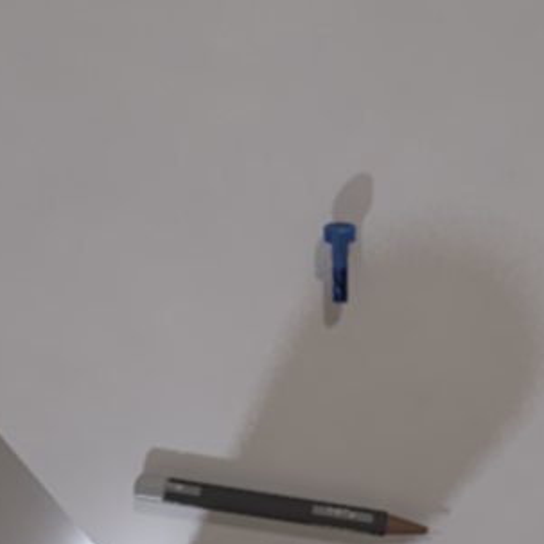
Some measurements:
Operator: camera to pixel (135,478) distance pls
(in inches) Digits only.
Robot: 8.5
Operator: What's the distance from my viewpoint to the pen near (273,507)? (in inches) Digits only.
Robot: 7.9
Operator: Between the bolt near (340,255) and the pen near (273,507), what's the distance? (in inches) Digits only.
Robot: 3.7
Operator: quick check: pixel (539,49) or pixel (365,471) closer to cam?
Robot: pixel (539,49)
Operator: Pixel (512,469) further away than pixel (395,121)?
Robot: yes
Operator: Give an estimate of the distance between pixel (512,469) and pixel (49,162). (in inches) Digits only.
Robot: 6.9
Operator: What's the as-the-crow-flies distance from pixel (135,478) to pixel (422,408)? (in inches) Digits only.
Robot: 4.2
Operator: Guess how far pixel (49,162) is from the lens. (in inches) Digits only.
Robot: 7.1
